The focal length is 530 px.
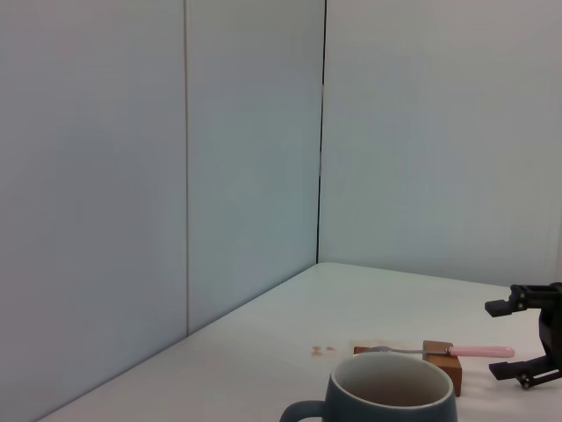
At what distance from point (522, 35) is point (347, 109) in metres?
0.287

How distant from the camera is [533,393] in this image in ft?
1.686

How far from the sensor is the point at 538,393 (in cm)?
51.4

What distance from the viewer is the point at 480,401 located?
498mm

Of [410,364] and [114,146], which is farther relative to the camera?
[114,146]

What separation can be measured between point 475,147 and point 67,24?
2.105ft

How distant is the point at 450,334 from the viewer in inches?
25.71

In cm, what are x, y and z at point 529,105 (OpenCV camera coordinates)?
(38.7, -16.4, 82.0)

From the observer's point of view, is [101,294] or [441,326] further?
[441,326]

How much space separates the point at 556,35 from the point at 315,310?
53.7 centimetres

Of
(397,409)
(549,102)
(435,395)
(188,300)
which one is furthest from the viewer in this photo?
(549,102)

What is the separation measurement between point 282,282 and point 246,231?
156mm

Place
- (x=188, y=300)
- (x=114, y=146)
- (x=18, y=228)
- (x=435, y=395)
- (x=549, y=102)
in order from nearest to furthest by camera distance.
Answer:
(x=435, y=395) < (x=18, y=228) < (x=114, y=146) < (x=188, y=300) < (x=549, y=102)

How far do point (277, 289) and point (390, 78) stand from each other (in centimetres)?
39.6

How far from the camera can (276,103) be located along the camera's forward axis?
789 mm

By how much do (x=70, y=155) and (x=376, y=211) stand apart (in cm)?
59.2

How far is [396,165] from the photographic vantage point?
2.989 feet

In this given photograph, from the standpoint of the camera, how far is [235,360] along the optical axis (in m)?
0.576

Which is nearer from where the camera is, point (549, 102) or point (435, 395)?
point (435, 395)

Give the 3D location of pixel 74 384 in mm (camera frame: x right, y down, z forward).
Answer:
(-183, 156, 491)

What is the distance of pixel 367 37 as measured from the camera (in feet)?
2.946

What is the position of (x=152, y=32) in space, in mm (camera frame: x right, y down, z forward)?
(-123, -181, 541)

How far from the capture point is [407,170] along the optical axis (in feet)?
2.968
